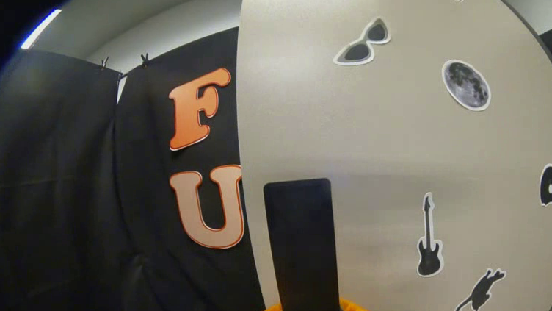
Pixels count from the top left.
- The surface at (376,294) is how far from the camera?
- about 0.133 metres
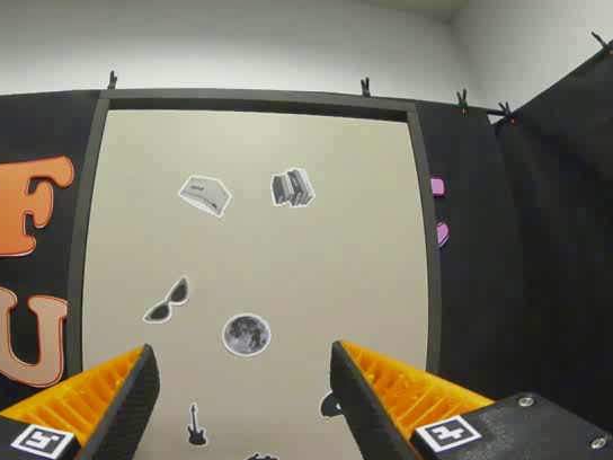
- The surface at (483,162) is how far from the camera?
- about 0.997 metres
